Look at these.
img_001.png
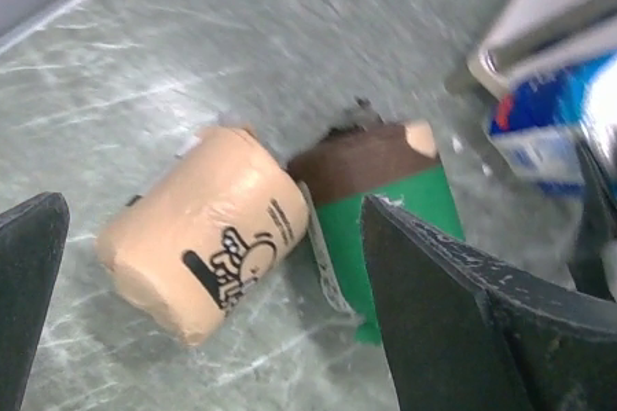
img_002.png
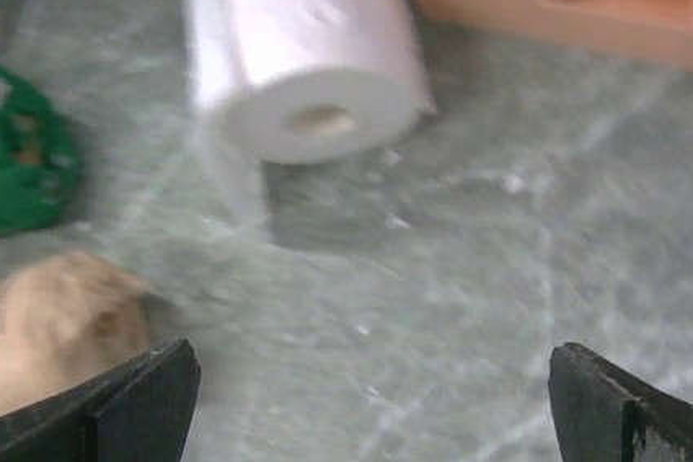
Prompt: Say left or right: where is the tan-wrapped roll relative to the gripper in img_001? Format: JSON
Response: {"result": "left"}

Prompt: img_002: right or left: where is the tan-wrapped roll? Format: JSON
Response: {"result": "left"}

